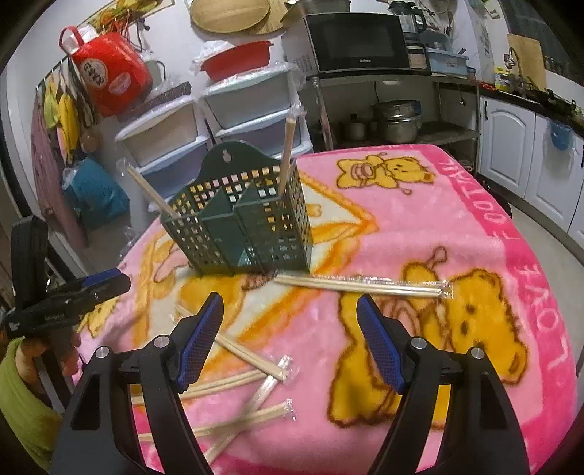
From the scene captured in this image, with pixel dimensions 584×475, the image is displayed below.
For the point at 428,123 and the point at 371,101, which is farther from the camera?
the point at 428,123

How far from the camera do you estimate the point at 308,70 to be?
2.321 ft

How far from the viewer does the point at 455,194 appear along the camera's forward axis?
0.312 meters

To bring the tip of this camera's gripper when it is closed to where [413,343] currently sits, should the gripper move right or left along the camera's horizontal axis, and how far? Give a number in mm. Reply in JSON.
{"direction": "right", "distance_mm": 47}

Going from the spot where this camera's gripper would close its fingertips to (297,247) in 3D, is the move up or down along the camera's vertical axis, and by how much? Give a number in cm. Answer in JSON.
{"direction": "up", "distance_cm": 2.8}

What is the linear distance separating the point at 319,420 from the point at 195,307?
0.691 feet

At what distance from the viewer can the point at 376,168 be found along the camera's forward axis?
0.447 m

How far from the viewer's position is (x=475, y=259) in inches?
7.98

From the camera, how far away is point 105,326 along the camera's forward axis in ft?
0.917

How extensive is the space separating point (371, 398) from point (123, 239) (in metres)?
1.308

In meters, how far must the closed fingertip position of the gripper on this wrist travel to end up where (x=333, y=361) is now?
0.098

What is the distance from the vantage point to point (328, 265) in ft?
0.901

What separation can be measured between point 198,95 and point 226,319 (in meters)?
0.756

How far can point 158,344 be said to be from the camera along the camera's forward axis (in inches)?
2.73

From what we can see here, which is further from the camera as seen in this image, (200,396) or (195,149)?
(195,149)

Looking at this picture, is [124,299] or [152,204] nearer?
[124,299]

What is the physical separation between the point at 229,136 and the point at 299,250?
0.652 metres

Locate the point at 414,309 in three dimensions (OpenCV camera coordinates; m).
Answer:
(0.126, 0.070, 0.195)

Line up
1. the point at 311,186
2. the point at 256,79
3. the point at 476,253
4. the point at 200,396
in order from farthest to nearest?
the point at 256,79
the point at 311,186
the point at 476,253
the point at 200,396

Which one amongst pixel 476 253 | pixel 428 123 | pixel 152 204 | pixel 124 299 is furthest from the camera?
pixel 428 123

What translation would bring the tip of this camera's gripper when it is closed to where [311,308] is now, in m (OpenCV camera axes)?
(0.023, 0.037, 0.103)

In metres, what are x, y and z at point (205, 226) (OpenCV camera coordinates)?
(-0.100, -0.016, 0.252)

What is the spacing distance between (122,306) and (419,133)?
1449 millimetres

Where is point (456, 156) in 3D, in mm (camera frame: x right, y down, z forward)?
(1125, -566, 1124)

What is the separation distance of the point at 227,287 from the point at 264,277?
54 mm

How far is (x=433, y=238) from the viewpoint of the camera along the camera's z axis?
0.781 feet

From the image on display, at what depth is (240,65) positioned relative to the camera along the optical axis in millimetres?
606
